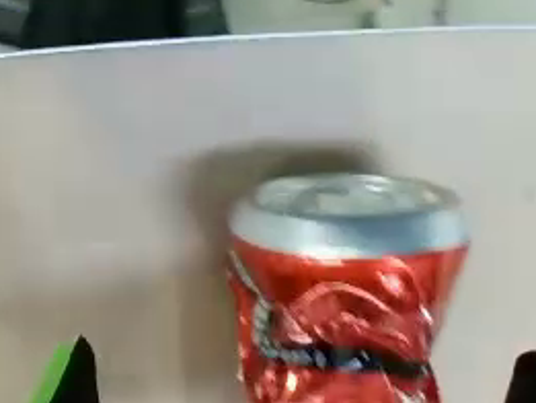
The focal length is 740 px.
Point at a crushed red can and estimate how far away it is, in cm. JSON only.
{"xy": [343, 260], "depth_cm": 13.5}
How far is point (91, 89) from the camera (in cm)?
15.5
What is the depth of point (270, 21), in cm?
106.4
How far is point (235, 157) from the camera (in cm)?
16.9
